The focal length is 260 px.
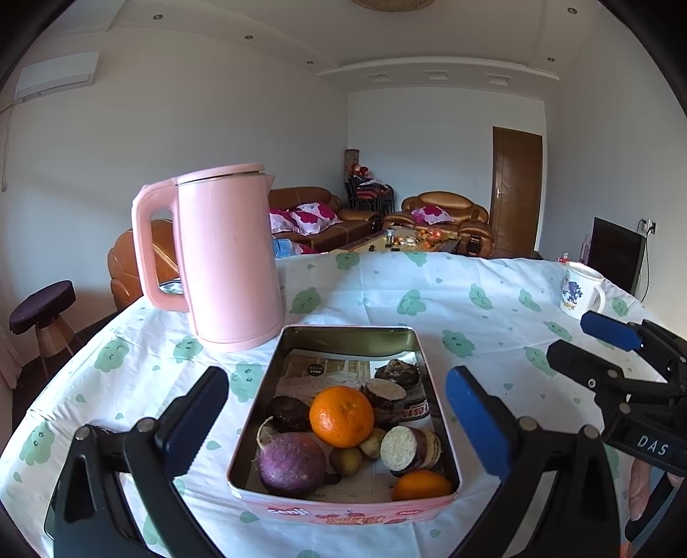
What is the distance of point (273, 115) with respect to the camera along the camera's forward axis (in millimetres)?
2755

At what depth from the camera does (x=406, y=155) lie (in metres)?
3.924

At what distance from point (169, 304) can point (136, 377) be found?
10.8 centimetres

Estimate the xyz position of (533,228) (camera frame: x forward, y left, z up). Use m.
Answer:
(3.332, -3.262, 1.068)

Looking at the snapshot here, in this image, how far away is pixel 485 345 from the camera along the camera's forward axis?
31.9 cm

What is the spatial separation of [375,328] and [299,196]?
3.201 m

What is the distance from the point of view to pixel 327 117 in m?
3.656

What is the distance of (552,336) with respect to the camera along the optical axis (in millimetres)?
316

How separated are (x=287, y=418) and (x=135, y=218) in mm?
268

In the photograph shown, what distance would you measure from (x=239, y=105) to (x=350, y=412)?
3.267m

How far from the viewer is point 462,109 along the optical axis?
314.6 centimetres

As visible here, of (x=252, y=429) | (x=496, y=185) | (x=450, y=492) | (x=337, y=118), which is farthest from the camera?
(x=337, y=118)

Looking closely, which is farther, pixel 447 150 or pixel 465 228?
pixel 447 150

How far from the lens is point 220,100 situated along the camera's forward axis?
2.050 metres

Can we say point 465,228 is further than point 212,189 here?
Yes

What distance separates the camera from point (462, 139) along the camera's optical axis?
3.373m

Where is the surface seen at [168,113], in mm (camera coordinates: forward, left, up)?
(1625, 1559, 1668)

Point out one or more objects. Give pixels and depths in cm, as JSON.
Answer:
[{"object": "wooden door", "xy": [518, 189], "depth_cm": 324.4}]
